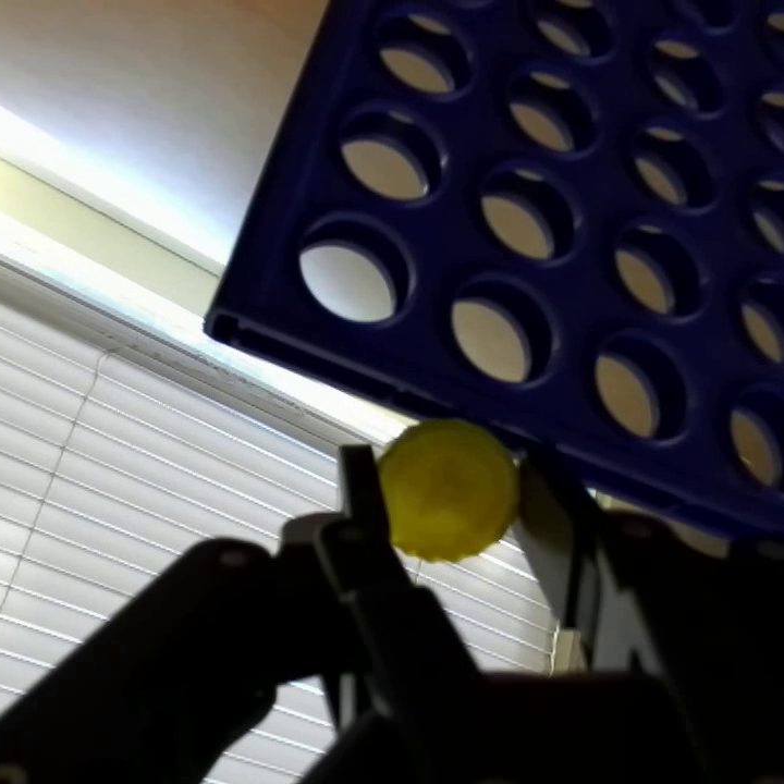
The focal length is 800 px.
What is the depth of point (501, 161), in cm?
17.6
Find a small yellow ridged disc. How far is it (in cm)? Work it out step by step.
Position in the image: (445, 464)
Endpoints: (436, 420), (464, 558)
Span in pixels = √((464 − 436)² + (558 − 420)²) = 141 px
True span ≈ 2.7 cm
Depth = focal length × true span ÷ span in pixels = 800 × 2.7 ÷ 141 = 15.3 cm
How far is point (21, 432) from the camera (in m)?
0.578
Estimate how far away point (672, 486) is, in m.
0.160
